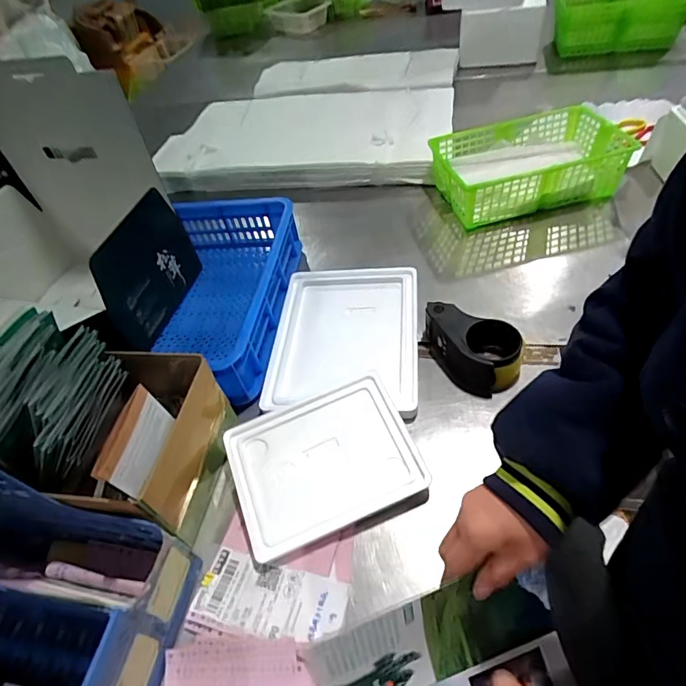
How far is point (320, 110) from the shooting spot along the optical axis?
1286 mm

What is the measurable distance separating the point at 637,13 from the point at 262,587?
5.170 feet

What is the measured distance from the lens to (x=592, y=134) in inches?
36.11

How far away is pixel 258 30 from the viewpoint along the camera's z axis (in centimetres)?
146.4

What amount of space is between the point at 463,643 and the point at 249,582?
24.6 cm

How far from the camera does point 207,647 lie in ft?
1.586

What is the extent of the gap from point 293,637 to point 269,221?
674 mm

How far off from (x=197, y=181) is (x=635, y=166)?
932 millimetres

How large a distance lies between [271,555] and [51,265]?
684 millimetres

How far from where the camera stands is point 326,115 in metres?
1.316

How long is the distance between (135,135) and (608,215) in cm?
83.0

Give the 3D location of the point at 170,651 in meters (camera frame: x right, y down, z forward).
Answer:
(-0.181, 0.324, 0.485)

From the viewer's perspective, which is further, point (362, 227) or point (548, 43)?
point (548, 43)

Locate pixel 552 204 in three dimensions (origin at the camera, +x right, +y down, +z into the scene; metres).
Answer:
(0.403, -0.267, 0.884)

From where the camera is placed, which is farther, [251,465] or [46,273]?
[46,273]

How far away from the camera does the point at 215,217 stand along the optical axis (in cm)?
87.4

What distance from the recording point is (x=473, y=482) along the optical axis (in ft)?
1.887

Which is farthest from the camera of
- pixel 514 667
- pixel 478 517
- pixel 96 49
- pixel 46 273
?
pixel 96 49

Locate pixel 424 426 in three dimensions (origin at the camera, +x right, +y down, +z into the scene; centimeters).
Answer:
(11.2, 11.5, 63.2)

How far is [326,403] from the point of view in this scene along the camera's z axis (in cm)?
63.2

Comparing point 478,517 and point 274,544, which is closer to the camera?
point 478,517

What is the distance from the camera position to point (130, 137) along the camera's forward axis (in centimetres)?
70.8

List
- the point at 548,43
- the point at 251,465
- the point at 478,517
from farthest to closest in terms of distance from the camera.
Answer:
the point at 548,43
the point at 251,465
the point at 478,517
